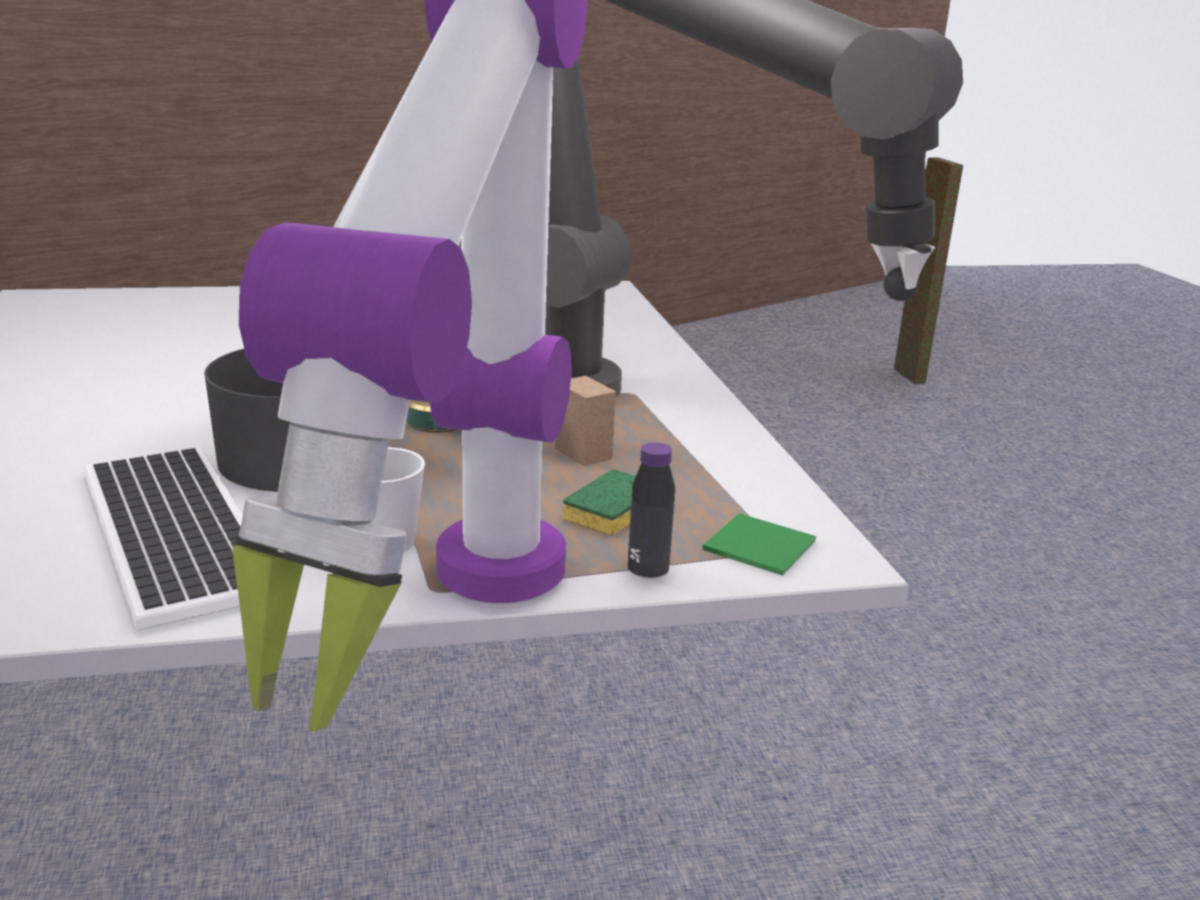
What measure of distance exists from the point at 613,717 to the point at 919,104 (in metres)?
1.54

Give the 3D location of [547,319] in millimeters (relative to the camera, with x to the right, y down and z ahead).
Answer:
(-73, -181, 1471)

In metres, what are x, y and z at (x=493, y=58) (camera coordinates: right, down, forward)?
(-0.075, -0.277, 0.752)

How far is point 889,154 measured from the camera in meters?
1.13

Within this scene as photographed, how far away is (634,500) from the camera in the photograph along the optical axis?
103.1 centimetres

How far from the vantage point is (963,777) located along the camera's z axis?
2144 mm

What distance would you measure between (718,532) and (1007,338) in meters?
4.29

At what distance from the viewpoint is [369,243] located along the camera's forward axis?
0.60 metres

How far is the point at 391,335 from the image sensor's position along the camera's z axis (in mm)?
583

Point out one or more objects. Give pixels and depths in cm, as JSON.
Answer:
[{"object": "keyboard", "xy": [168, 533], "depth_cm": 106.4}, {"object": "bottle", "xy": [652, 513], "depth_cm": 102.4}]

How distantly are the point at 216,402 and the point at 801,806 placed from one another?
140.2 centimetres

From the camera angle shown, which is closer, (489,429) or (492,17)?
(492,17)

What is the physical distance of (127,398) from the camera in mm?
1436

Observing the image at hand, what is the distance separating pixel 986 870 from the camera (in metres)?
1.92

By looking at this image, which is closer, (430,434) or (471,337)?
(471,337)

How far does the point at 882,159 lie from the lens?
1.16 metres

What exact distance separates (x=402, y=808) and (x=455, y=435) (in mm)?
959

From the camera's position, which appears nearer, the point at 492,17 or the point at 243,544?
the point at 243,544
